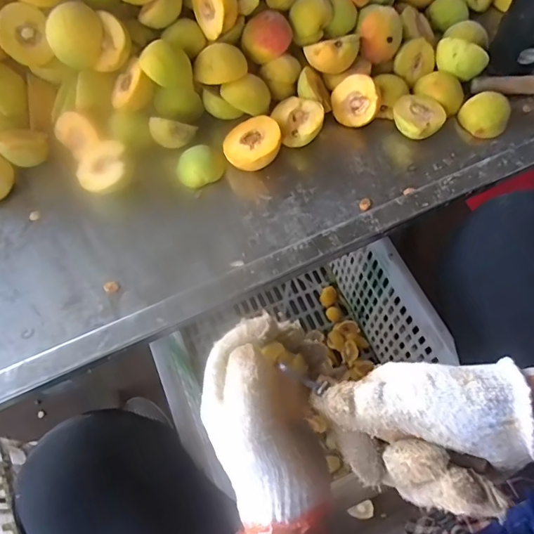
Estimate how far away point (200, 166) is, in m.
0.514
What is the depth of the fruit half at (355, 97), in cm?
56.6
